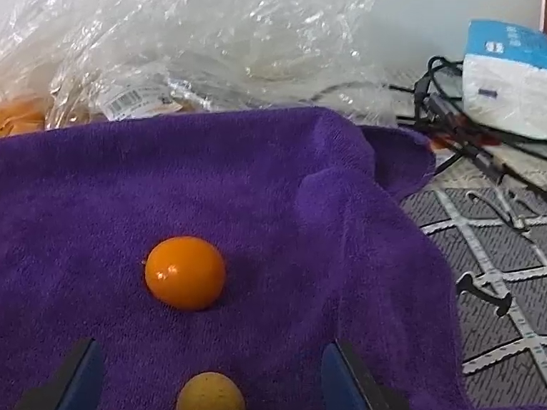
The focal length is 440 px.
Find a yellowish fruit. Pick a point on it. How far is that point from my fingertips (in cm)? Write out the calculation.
Where the fingertips would meet: pixel (217, 354), depth ≈ 12.9 cm
Yellowish fruit: pixel (210, 408), depth ≈ 13.3 cm
Forward = object depth − fingertip depth = 13.3 − 12.9 = 0.4 cm
Right of the fingertips ≈ -0.2 cm
Down from the fingertips ≈ 2.0 cm
Total distance = √(forward² + right² + down²) = √(0.4² + (-0.2)² + 2.0²) = 2.0 cm
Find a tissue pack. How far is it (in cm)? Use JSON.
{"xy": [515, 79], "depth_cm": 25.1}
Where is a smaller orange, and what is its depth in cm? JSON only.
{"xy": [184, 272], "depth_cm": 17.5}
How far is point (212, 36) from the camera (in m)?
0.316
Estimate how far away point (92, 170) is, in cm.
27.3
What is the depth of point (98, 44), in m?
0.322
